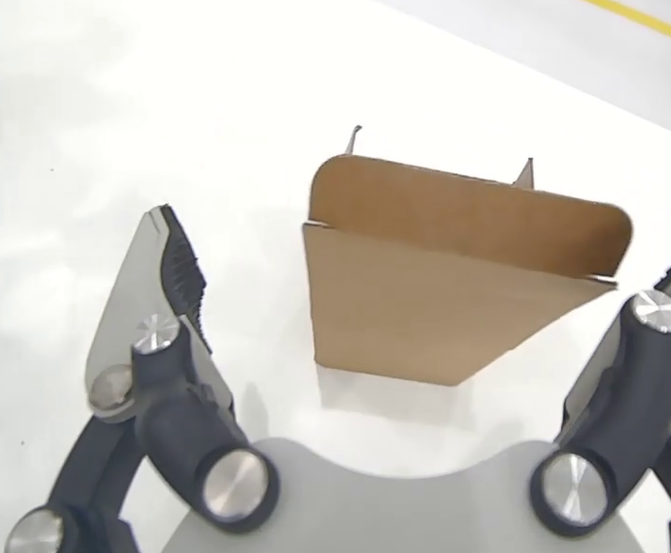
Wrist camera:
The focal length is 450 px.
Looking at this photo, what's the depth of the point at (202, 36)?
0.359 m.
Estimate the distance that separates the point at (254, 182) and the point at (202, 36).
0.153 m.
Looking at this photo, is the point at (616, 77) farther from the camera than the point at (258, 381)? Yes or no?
Yes.
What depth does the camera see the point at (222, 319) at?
0.275 m.
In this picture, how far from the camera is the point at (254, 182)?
0.309 m.
